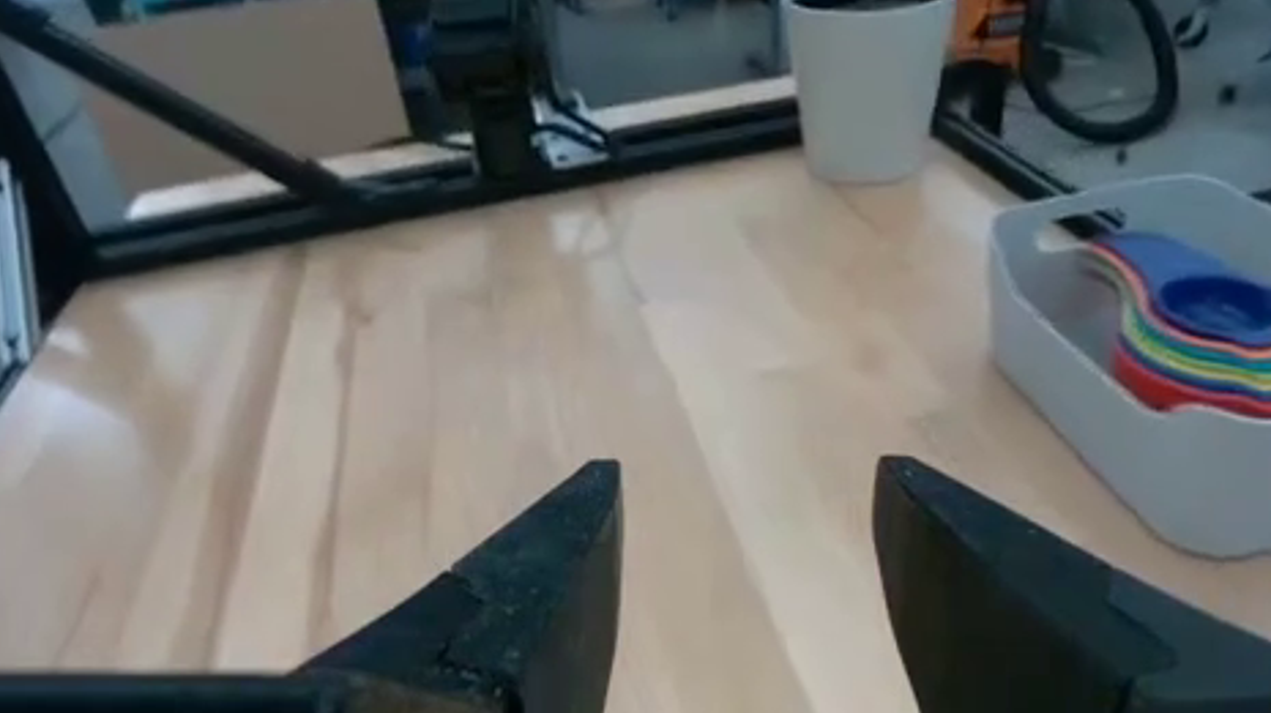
The white plant pot at (x=865, y=53) is roughly 10 centimetres across.
Judging by eye, the white plant pot at (x=865, y=53) is 63 centimetres from the camera.
From the viewpoint of this photo, the pale grey basket at (x=1242, y=484) is 34 centimetres away.
